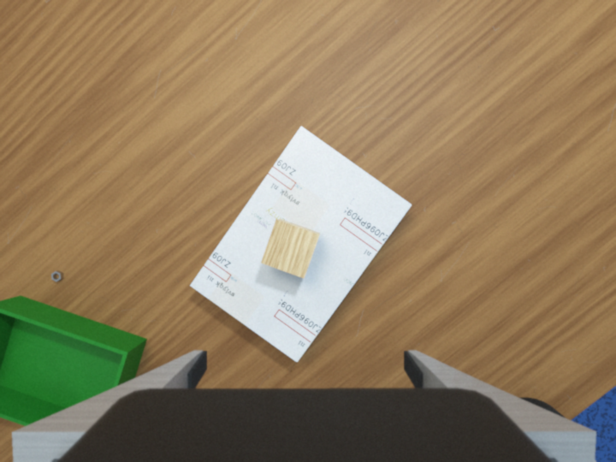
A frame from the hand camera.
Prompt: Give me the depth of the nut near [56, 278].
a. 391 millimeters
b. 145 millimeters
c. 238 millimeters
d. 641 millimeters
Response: a

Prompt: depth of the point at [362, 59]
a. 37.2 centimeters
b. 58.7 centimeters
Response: a

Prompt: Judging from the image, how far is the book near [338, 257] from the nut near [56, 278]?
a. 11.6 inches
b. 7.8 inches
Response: a

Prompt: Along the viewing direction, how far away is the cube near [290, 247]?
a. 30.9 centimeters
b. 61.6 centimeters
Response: a

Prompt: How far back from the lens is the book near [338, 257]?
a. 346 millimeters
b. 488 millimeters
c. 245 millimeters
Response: a

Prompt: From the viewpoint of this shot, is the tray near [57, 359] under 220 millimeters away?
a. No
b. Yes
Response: a

